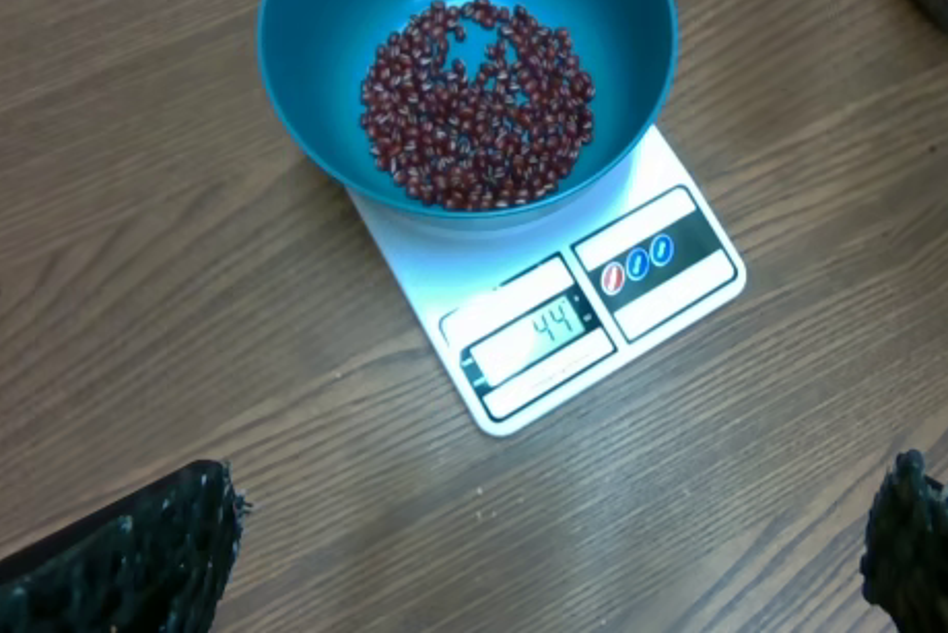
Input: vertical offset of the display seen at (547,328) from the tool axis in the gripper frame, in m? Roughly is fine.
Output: Shift 0.10 meters down.
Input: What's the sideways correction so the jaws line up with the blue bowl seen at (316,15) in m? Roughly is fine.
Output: Maybe 0.11 meters to the left.
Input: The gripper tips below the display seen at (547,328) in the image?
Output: Yes.
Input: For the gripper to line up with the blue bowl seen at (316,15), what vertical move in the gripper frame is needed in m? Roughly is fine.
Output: Around 0.04 meters up, I think.
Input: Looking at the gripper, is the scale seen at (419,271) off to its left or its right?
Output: Should be left.
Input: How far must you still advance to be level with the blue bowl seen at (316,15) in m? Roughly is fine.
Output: Looks like 0.24 meters.
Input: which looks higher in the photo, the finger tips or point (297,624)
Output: The finger tips are higher in the photo.
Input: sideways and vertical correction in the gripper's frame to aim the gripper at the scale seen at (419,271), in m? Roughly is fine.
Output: You'd move 0.07 meters to the left and 0.07 meters down.
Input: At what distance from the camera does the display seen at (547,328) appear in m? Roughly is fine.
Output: Estimated at 0.32 meters.
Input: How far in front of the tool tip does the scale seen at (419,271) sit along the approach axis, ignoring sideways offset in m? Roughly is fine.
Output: Looks like 0.21 meters.
